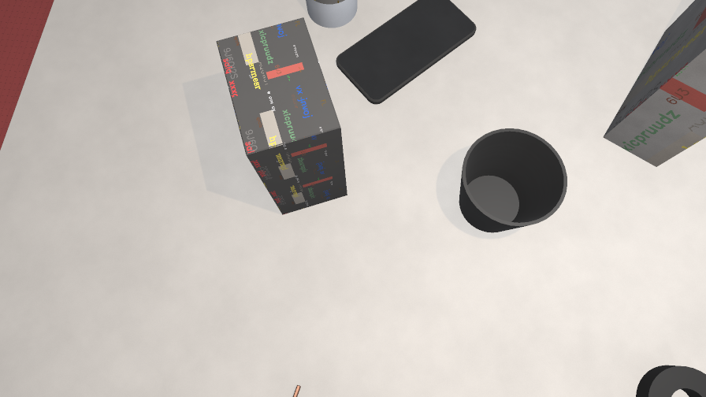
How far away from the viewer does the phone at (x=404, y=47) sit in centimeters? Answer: Looks like 52.6 centimeters.
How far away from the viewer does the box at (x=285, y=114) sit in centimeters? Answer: Looks like 33.5 centimeters.
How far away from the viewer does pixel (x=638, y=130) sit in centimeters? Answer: Looks like 45.8 centimeters.
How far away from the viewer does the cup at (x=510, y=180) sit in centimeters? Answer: Looks like 47.5 centimeters.
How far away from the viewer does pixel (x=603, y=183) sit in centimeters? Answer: Looks like 48.2 centimeters.
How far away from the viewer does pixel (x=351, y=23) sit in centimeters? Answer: Looks like 54.7 centimeters.
